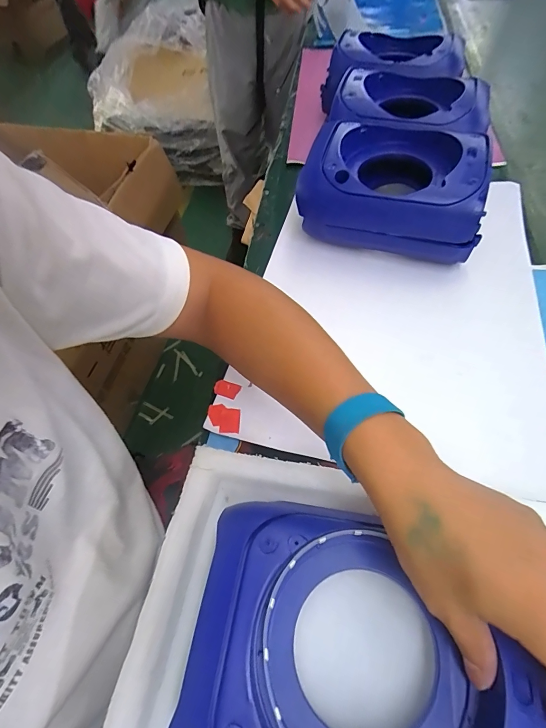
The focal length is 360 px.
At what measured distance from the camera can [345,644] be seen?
24.3 centimetres

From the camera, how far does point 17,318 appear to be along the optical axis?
24.4 centimetres

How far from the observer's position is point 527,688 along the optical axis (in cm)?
18.4

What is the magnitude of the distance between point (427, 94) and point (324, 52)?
53.7cm

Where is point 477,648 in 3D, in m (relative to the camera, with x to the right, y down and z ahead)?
(0.119, 0.166, 0.191)

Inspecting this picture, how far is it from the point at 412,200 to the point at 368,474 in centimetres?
35.1

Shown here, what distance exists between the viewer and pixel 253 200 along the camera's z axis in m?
1.043

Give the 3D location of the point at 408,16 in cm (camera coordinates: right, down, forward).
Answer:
(42.1, -105.3, 115.8)

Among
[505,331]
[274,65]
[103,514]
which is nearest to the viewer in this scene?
[103,514]

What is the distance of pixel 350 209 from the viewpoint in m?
0.450

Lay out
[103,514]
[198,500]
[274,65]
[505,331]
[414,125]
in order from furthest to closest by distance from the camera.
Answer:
[274,65], [414,125], [505,331], [103,514], [198,500]

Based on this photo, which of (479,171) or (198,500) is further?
(479,171)

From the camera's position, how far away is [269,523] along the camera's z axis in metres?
0.251

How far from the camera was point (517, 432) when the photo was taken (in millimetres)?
345

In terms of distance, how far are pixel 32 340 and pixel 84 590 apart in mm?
223

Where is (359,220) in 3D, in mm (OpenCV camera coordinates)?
(109, -174, 452)

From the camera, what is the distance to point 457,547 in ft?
0.579

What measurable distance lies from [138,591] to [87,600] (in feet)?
0.141

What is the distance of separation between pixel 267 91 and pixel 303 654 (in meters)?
1.485

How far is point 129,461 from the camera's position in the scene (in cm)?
40.4

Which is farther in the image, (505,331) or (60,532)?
(505,331)

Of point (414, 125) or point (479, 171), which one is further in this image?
point (414, 125)

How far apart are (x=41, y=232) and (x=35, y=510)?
20.3 cm
